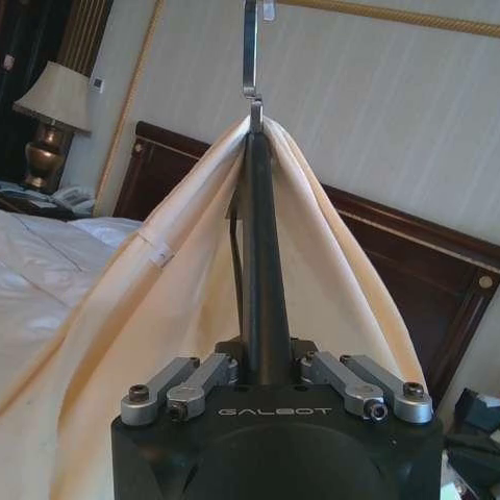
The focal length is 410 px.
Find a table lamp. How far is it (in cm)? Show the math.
Location: (56, 99)
Opposite edges: (50, 61), (52, 182)
Size in the image = sqrt((52 - 50)**2 + (182 - 61)**2) = 121 px
True size ~ 68.5 cm
Depth = focal length * true size / size in the image = 410 * 68.5 / 121 = 232.1 cm
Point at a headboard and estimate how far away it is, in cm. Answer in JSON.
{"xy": [441, 273], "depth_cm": 164.0}
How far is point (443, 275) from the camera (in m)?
1.636
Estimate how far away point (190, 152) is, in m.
2.163
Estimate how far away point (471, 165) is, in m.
1.638
